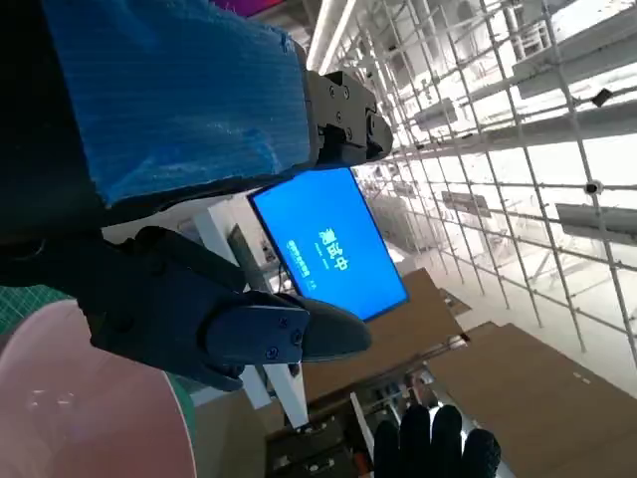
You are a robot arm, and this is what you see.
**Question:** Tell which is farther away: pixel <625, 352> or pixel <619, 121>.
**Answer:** pixel <625, 352>

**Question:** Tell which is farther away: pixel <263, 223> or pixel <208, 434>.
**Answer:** pixel <208, 434>

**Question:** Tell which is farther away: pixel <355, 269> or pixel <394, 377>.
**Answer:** pixel <394, 377>

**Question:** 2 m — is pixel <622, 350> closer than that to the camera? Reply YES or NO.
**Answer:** NO.

